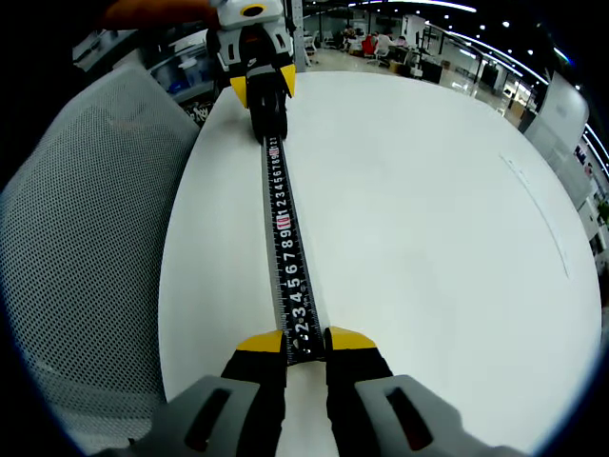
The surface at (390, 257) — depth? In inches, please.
about 6.0 inches
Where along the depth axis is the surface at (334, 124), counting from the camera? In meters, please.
about 0.262 meters
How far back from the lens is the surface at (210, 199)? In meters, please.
about 0.194 meters
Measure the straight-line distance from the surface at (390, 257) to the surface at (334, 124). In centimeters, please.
about 21.3 centimeters
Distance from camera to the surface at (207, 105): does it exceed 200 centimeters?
no
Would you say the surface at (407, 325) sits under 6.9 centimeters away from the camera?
no
